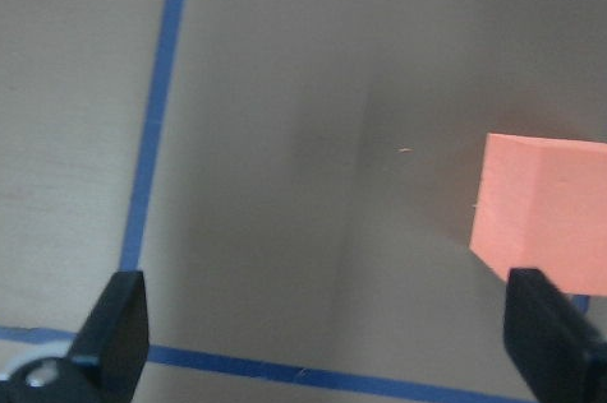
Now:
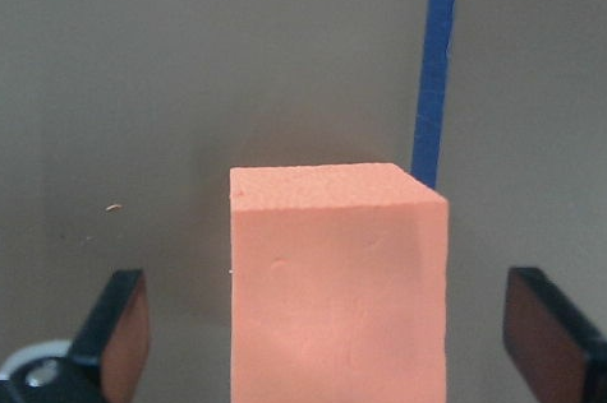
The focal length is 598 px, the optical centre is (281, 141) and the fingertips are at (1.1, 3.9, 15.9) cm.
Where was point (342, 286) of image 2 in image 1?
[598, 204]
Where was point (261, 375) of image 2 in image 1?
[540, 253]
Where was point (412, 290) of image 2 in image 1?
out of view
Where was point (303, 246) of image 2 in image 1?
[578, 174]
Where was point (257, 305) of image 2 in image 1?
[544, 208]
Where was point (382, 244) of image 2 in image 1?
out of view
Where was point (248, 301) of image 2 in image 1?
[539, 205]
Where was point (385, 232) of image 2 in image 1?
out of view
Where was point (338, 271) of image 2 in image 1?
[597, 193]
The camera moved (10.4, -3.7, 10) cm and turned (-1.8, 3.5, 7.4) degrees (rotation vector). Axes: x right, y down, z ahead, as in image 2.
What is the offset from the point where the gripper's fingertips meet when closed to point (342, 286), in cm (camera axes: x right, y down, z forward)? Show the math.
Same point in image 1: (598, 204)
Lens distortion: small
With the camera's turn undone = (598, 204) rotated by (1.8, -3.5, -7.4) degrees = (556, 146)
Shift in x = 556 - 342 = 214 px
Pixels from centre = 556 - 281 = 275 px
Depth = (focal length * move right - pixels from centre * move ahead) / shift = (598 * 10.4 - 275 * 10) / 214 = (6219.2 - 2750) / 214 = 3469.2 / 214 = 16.2 cm
Right of the camera = (x - centre x) * depth / focal length = (342 - 281) * 16.2 / 598 = 1.7 cm
Down from the camera = (y - centre y) * depth / focal length = (286 - 141) * 16.2 / 598 = 3.9 cm
Offset = (right, down, depth) - fingertips = (1.7, 3.9, 16.2) - (1.1, 3.9, 15.9) = (0.6, 0.0, 0.3) cm
Would the fingertips close on that exact spot? yes
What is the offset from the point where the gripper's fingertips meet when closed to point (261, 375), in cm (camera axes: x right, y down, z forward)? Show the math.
Same point in image 1: (540, 253)
Lens distortion: small
With the camera's turn undone = (540, 253) rotated by (1.8, -3.5, -7.4) degrees = (507, 200)
Shift in x = 507 - 261 = 246 px
Pixels from centre = 507 - 281 = 226 px
Depth = (focal length * move right - pixels from centre * move ahead) / shift = (598 * 10.4 - 226 * 10) / 246 = (6219.2 - 2260) / 246 = 3959.2 / 246 = 16.1 cm
Right of the camera = (x - centre x) * depth / focal length = (261 - 281) * 16.1 / 598 = -0.5 cm
Down from the camera = (y - centre y) * depth / focal length = (375 - 141) * 16.1 / 598 = 6.3 cm
Offset = (right, down, depth) - fingertips = (-0.5, 6.3, 16.1) - (1.1, 3.9, 15.9) = (-1.6, 2.4, 0.2) cm
Would the fingertips close on that exact spot? no
